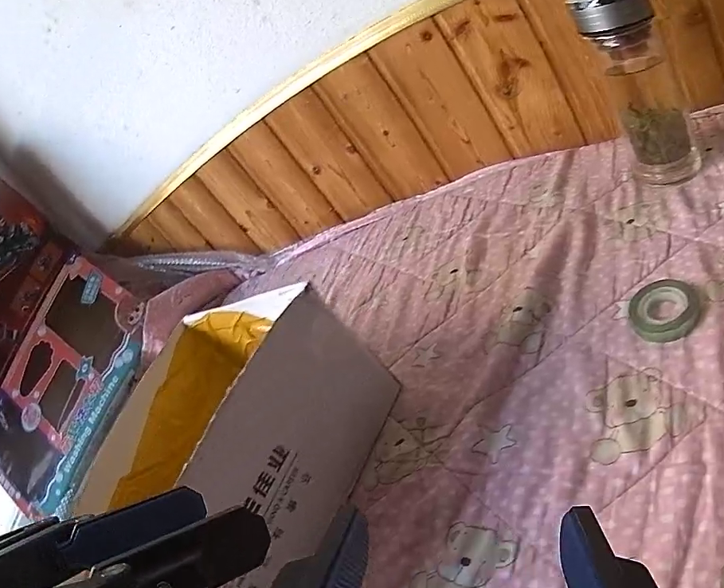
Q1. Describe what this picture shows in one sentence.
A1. A tilted view shows dark gripper parts at the bottom edge, with an open cardboard box, colourful toy packaging, a green ring-shaped roll and a clear bottle on a pink quilt beside a wall.

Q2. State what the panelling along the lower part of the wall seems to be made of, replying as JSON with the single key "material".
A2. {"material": "wood"}

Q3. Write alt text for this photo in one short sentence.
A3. Gripper jaws over a pink patterned quilt with an open box, a roll of tape and a clear bottle.

Q4. How much distance separates the camera from point 664,335 in cm? Roughly is fine.
A4. The z-distance from the camera to point 664,335 is 26 cm.

Q5. What's the distance to the green tape roll @ 664,311 from the camera position in cm? Roughly is fine.
A5. The green tape roll @ 664,311 appears at a camera distance of 28 cm.

